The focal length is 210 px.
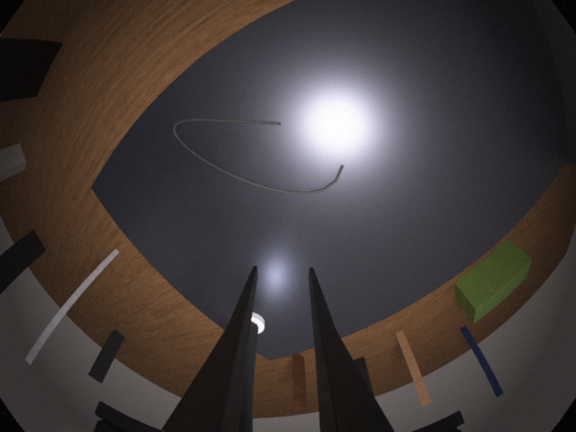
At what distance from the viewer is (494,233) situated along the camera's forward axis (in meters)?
0.424

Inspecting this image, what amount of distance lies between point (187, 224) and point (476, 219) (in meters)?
0.704

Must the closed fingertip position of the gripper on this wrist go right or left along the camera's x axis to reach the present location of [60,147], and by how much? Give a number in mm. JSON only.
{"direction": "left", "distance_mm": 1744}

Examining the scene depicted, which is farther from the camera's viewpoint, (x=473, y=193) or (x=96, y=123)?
(x=96, y=123)

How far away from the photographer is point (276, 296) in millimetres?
487

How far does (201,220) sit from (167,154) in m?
0.146

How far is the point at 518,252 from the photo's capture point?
1061 mm

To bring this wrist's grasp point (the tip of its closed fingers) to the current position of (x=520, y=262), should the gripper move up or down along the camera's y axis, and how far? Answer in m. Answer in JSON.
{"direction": "down", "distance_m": 0.371}

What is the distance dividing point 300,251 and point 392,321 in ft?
5.637

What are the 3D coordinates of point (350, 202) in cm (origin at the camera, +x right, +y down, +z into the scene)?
(11.7, -2.4, 38.5)

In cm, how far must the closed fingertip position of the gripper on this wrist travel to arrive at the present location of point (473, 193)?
52.9

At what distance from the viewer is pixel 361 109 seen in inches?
12.31

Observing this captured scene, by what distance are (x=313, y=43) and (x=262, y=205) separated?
0.996 ft

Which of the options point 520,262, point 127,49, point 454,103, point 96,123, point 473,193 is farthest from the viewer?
point 520,262

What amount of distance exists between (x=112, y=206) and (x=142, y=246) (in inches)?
4.85

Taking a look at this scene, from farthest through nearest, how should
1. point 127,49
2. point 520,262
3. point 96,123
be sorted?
point 520,262
point 96,123
point 127,49

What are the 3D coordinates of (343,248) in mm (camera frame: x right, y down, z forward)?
(116, 69, 429)

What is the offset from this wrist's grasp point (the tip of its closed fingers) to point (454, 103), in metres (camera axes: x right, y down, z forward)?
(0.341, -0.260, 0.176)

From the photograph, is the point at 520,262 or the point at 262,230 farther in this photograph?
the point at 520,262

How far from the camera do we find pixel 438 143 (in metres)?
0.330

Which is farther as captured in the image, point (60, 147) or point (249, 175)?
point (60, 147)

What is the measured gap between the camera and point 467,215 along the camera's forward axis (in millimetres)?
398

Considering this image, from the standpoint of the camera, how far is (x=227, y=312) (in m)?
0.518

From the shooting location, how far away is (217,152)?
1.129 feet

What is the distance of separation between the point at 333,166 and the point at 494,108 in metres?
0.448

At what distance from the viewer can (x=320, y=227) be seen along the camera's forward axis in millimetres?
407

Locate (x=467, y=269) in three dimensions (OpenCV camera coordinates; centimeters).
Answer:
(159.7, 47.6, 136.4)
